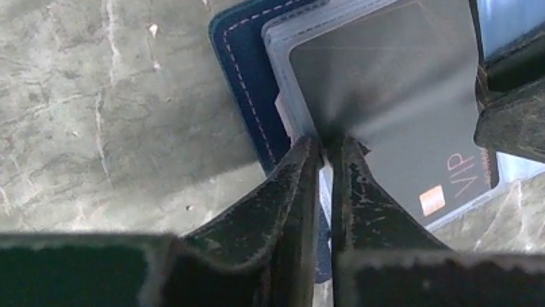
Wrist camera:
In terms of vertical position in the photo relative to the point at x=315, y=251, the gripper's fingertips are further up.
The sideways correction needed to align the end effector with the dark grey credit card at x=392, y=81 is 10 millimetres to the right.
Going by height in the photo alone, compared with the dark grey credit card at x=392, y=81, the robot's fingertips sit lower.
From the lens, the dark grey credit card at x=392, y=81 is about 148 millimetres away.
